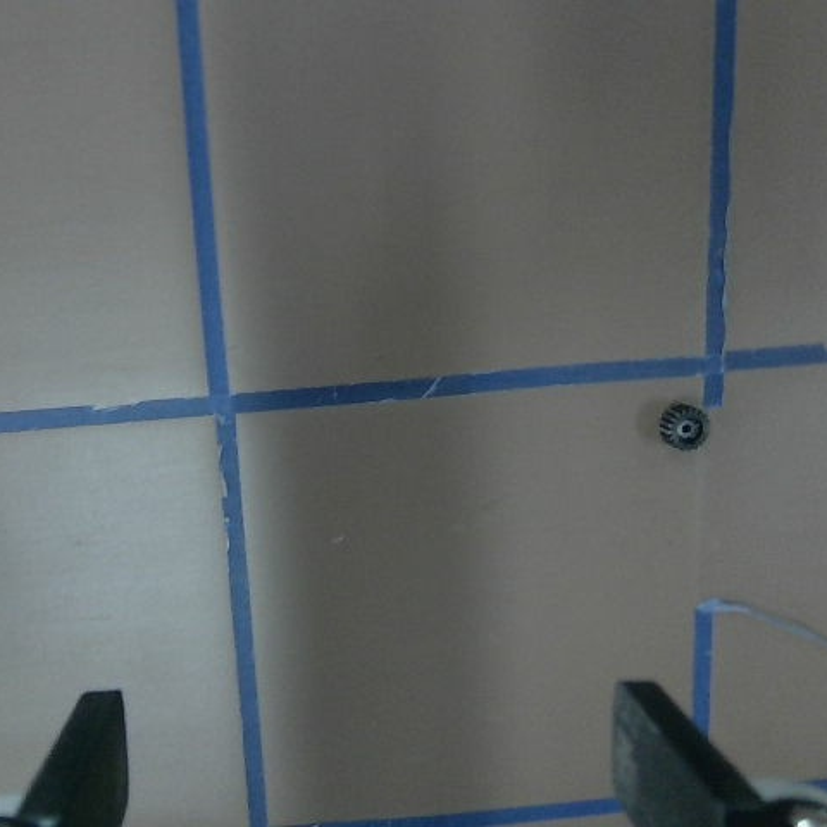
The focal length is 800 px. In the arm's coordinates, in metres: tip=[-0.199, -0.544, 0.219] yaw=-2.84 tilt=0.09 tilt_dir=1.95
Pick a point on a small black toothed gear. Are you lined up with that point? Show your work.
Small black toothed gear: at (684, 422)
Spot straight below the gripper: (322, 439)
Gap right in the image ≈ 0.177 m
Gap up in the image ≈ 0.008 m
Image right, in the arm's axes = (cos(yaw), sin(yaw)) = (cos(-2.84), sin(-2.84)) = (-0.955, -0.297)
Image up, in the arm's axes = (-sin(yaw), cos(yaw)) = (0.297, -0.955)
Move = gap right × image right + gap up × image up = 0.177 × (-0.955, -0.297) + 0.008 × (0.297, -0.955) = (-0.167, -0.060) m
New position = tip + move = (-0.199, -0.544) + (-0.167, -0.060) = (-0.366, -0.604) m
Distance to move = √((-0.167)² + (-0.060)²) = 0.177 m
Lined up (within 0.02 m)? 0.177 ≥ 0.02, so no
